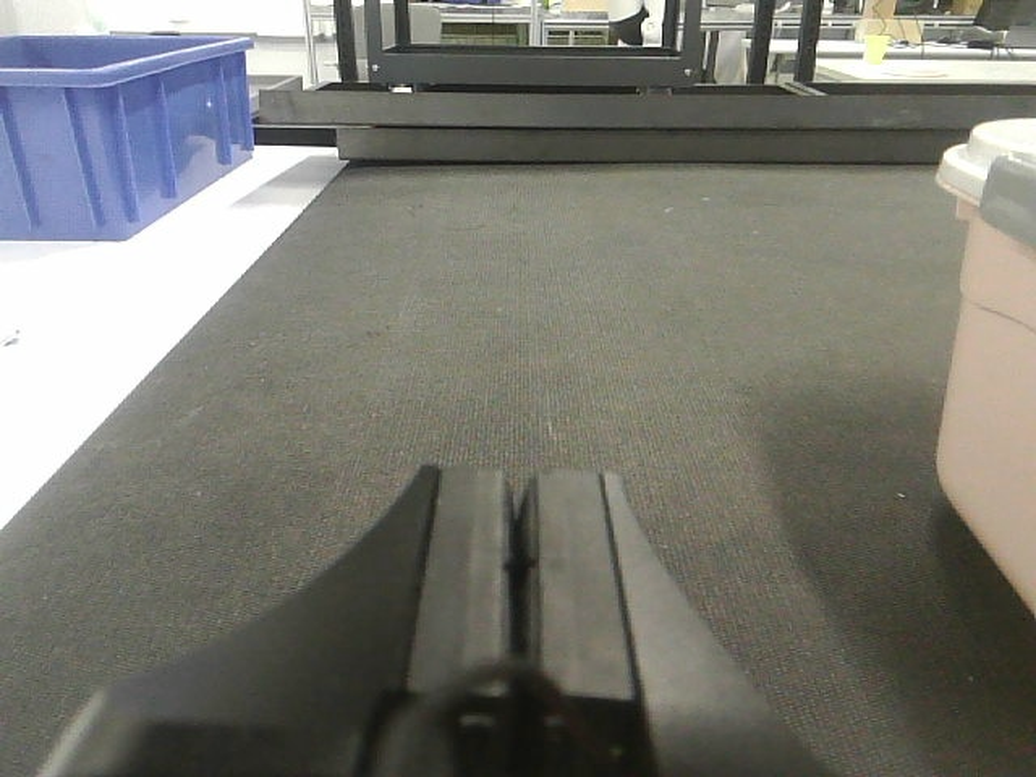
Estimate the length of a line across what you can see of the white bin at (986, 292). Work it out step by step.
Physical size: about 15.8 cm
Opposite edges: (986, 125), (986, 549)
Apparent size = 549 - 125 = 424 px
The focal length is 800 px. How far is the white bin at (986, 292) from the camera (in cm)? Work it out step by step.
Depth = focal length * physical size / apparent size = 800 * 15.8 / 424 = 29.8 cm
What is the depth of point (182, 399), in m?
0.45
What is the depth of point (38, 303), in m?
0.64
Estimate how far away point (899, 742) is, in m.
0.24
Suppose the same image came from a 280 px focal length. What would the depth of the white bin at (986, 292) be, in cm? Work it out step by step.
Depth = focal length * physical size / apparent size = 280 * 15.8 / 424 = 10.4 cm
